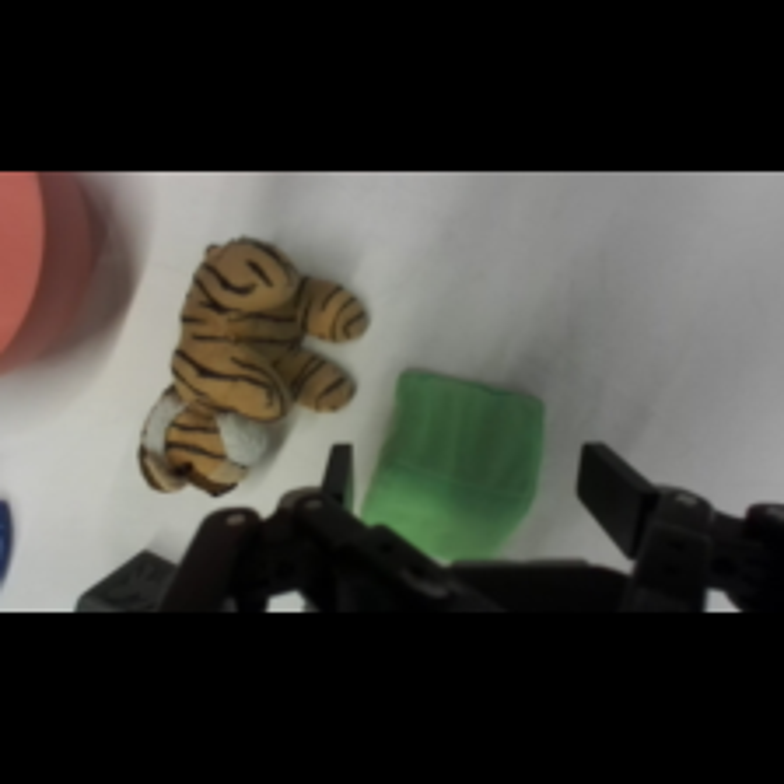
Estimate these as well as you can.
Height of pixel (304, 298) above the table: 0.8 in
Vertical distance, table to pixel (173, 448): 2.0 in
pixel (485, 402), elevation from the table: 0.8 in
